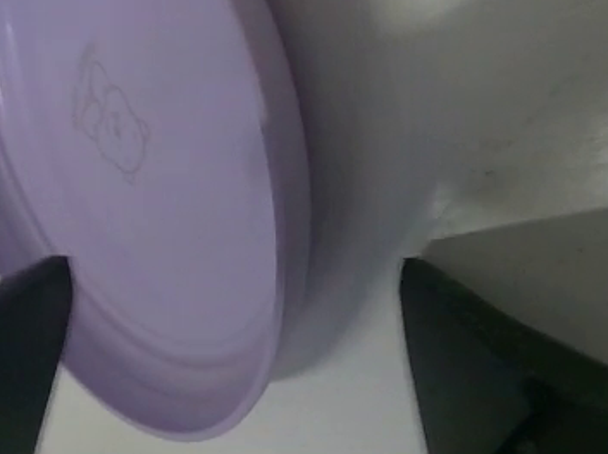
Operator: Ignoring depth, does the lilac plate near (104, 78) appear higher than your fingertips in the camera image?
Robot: yes
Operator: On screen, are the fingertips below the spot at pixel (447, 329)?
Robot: no
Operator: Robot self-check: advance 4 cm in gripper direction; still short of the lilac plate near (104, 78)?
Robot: yes
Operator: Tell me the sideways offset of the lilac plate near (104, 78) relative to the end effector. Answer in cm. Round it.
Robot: 4 cm left
